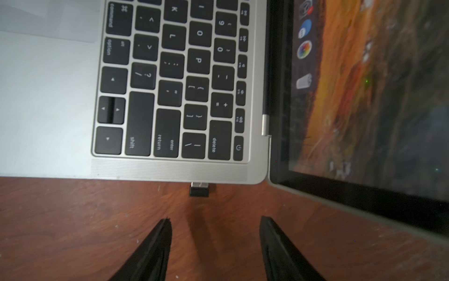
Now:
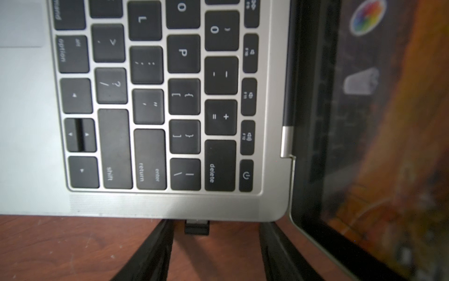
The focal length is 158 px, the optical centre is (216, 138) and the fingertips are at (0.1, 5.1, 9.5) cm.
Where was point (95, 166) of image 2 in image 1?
[120, 136]
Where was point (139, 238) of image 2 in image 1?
[145, 207]
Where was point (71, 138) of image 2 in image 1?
[103, 111]
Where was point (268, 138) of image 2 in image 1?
[253, 122]
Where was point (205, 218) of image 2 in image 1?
[206, 182]
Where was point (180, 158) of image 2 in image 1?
[191, 132]
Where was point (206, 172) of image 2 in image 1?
[210, 144]
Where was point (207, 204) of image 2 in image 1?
[208, 169]
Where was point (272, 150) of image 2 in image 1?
[256, 130]
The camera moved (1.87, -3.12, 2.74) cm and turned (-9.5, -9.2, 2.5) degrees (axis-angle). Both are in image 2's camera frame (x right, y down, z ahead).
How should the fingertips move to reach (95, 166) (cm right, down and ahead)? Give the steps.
Match in image 1: (120, 136)
Lens distortion: small
Without the rotation = (120, 136) rotated by (9.5, 9.2, -2.5) degrees = (150, 114)
Disparity in x = 150 - 95 = 55 px
Pixels from centre = 150 - 216 = -66 px
Depth = (focal length * move right - pixels from centre * move ahead) / disparity = (158 * 1.87 - (-66) * 2.74) / 55 = (295.46 - (-180.84)) / 55 = 476.3 / 55 = 8.7 cm
Right of the camera = (x - centre x) * depth / focal length = (95 - 216) * 8.7 / 158 = -6.7 cm
Down from the camera = (y - centre y) * depth / focal length = (166 - 138) * 8.7 / 158 = 1.5 cm
From the fingertips = (right, down, depth) - fingertips = (-6.7, 1.5, 8.7) - (0.1, 5.1, 9.5) = (-6.8, -3.6, -0.8) cm
Between the fingers? no
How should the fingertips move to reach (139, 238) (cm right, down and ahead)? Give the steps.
Match in image 1: (145, 207)
Lens distortion: small
Without the rotation = (145, 207) rotated by (9.5, 9.2, -2.5) degrees = (179, 177)
Disparity in y = 177 - 238 = -61 px
Pixels from centre = 177 - 138 = 39 px
Depth = (focal length * move down - pixels from centre * move ahead) / disparity = (158 * (-3.12) - 39 * 2.74) / (-61) = (-492.96 - 106.86) / (-61) = -599.82 / (-61) = 9.8 cm
Right of the camera ≈ -4.8 cm
Down from the camera ≈ 5.9 cm
From the fingertips = (right, down, depth) - fingertips = (-4.8, 5.9, 9.8) - (0.1, 5.1, 9.5) = (-4.9, 0.8, 0.3) cm
Between the fingers? maybe
